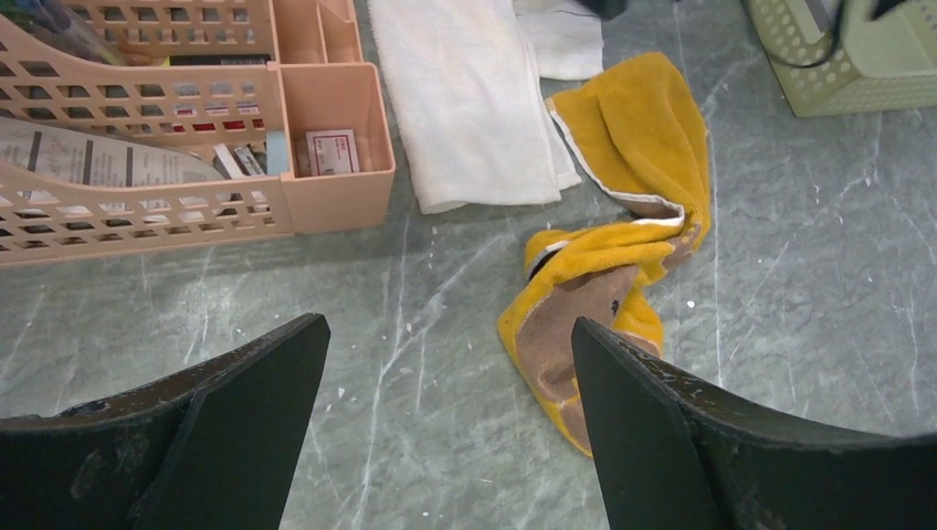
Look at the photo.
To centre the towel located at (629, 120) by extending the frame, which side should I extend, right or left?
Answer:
Right.
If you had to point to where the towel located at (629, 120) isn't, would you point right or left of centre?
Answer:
Left.
